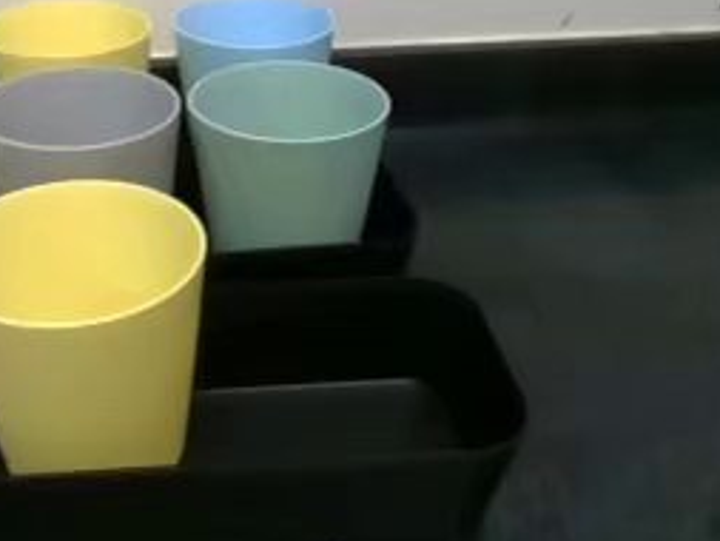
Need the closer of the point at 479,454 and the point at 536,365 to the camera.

the point at 479,454

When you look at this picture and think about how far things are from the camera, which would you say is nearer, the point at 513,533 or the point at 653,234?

the point at 513,533

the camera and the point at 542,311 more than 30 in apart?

no

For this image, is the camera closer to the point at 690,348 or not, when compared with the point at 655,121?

yes

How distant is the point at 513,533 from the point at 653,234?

8.3 in

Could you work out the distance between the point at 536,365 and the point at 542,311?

1.4 in

